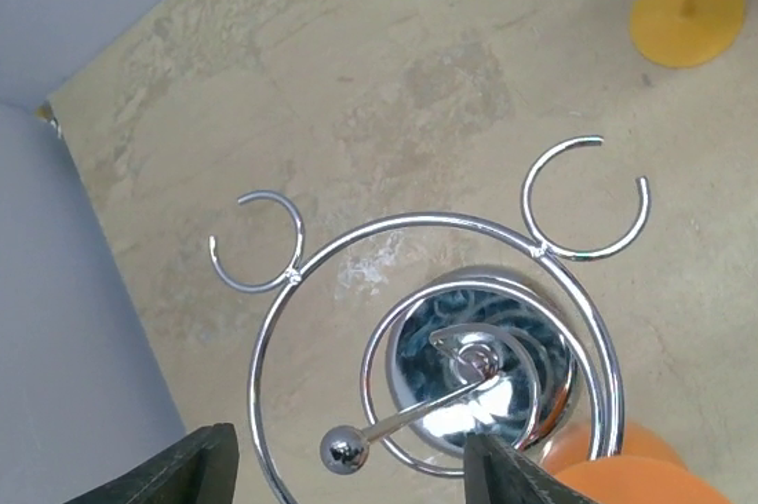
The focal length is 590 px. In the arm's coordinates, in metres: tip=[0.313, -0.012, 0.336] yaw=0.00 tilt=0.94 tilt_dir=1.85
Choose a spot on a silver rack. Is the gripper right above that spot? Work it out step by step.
Silver rack: pixel (483, 347)
Spot straight below the gripper: (505, 367)
Offset right in the picture ≈ -0.017 m
Offset up in the picture ≈ 0.015 m
Picture right, in the arm's axes = (cos(yaw), sin(yaw)) = (cos(0.00), sin(0.00)) = (1.000, 0.000)
Picture up, in the arm's axes = (-sin(yaw), cos(yaw)) = (0.000, 1.000)
Move = offset right * picture right + offset up * picture up = -0.017 * (1.000, 0.000) + 0.015 * (0.000, 1.000) = (-0.017, 0.015) m
Target = tip + move = (0.313, -0.012) + (-0.017, 0.015) = (0.296, 0.003) m
Length of the move = sqrt((-0.017)^2 + 0.015^2) = 0.023 m
Lined up (within 0.02 m)? 0.023 >= 0.02, so no
